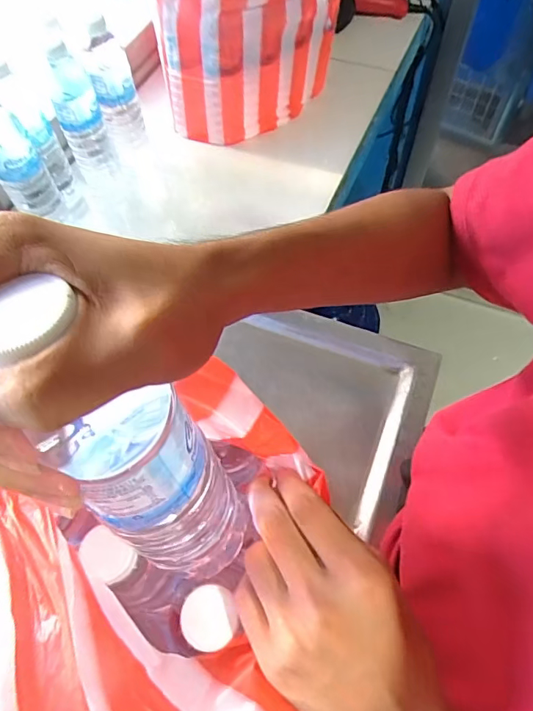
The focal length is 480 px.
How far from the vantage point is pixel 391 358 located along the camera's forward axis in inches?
21.42

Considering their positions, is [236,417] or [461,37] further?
[461,37]

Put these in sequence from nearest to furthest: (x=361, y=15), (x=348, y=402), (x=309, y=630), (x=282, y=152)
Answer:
(x=309, y=630) → (x=348, y=402) → (x=282, y=152) → (x=361, y=15)

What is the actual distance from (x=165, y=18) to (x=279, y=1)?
16.0 cm

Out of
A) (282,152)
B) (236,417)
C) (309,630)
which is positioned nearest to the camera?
(309,630)

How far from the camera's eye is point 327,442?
0.495 metres

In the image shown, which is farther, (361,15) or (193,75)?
(361,15)

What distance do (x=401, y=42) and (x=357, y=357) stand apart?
2.464ft

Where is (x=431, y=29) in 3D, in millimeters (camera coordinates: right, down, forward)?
(340, -674, 997)

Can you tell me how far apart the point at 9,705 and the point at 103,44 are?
0.703 metres

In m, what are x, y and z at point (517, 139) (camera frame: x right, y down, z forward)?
(1.048, -0.901, 2.019)

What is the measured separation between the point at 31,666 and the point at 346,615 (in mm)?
137

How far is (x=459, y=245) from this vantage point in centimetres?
31.8

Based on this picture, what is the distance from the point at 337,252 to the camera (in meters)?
0.248

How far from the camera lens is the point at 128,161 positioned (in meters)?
0.743

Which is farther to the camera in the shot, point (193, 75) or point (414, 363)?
point (193, 75)

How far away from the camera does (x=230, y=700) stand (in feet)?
0.740

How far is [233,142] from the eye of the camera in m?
0.788

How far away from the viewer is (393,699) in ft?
0.689

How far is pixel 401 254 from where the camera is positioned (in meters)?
0.293

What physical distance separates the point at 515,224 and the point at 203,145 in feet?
2.054

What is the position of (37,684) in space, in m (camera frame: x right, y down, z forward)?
(-0.096, 0.137, 0.200)
